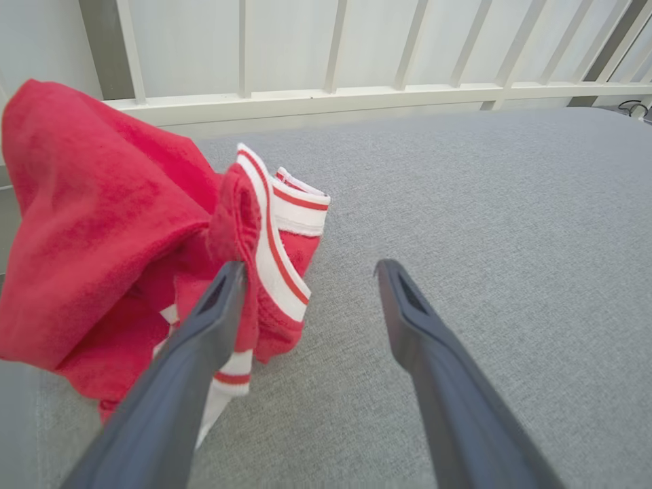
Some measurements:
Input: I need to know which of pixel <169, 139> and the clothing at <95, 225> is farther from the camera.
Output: pixel <169, 139>
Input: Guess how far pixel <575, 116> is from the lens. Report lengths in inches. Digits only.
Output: 20.3
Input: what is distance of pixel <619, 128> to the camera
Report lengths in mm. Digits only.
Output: 519
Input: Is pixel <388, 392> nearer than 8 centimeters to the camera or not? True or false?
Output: false
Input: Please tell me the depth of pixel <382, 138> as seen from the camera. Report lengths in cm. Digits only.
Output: 35.2
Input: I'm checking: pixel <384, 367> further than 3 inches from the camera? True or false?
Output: true
